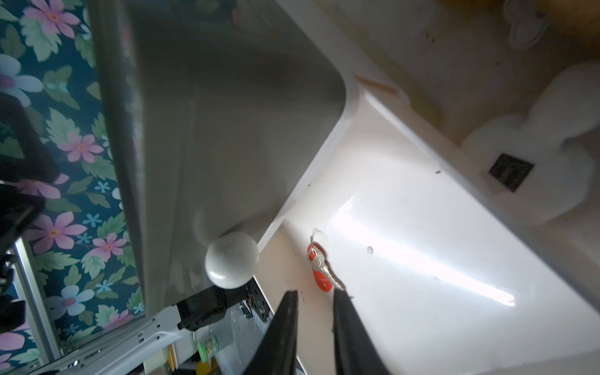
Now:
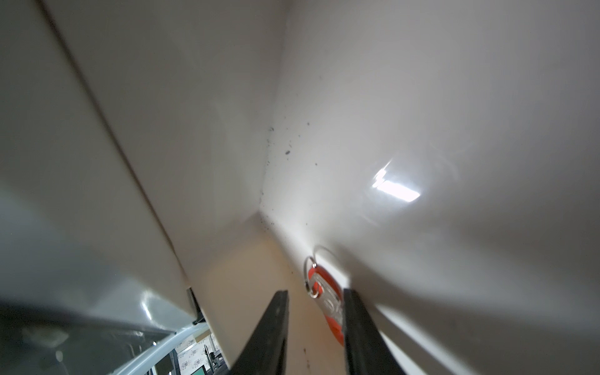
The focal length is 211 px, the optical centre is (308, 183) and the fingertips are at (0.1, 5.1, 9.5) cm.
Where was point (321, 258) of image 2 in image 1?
[317, 238]
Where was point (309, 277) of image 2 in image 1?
[308, 250]
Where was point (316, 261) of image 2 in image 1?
[313, 239]
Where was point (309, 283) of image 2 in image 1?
[307, 254]
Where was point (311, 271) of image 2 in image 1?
[309, 245]
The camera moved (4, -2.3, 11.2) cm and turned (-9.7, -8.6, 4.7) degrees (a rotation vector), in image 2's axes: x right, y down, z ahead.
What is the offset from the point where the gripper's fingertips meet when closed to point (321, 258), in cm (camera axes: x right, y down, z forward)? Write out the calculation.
Same point in image 1: (317, 238)
Lens distortion: small, but non-square pixels can throw off triangulation
Depth by eye ≈ 10.5 cm
Right of the camera ≈ 0.6 cm
Down from the camera ≈ 3.5 cm
Offset = (right, down, depth) - fingertips = (0.6, 3.5, 10.5) - (0.1, 5.1, 9.5) = (0.5, -1.6, 1.0) cm
Would the fingertips close on that exact spot? no
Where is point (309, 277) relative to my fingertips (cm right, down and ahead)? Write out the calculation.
Same point in image 1: (308, 250)
Lens distortion: small
Without the rotation = (308, 250) rotated by (9.7, 8.6, -4.7) degrees = (343, 211)
Parallax in y = 211 - 277 = -66 px
Pixels from centre = 211 - 183 = 28 px
Depth = (focal length * move down - pixels from centre * move ahead) / parallax = (211 * (-2.3) - 28 * 11.2) / (-66) = (-485.3 - 313.6) / (-66) = -798.9 / (-66) = 12.1 cm
Right of the camera ≈ 0.0 cm
Down from the camera ≈ 5.1 cm
Offset = (right, down, depth) - fingertips = (0.0, 5.1, 12.1) - (0.1, 5.1, 9.5) = (-0.1, 0.0, 2.6) cm
Would the fingertips close on that exact spot? no
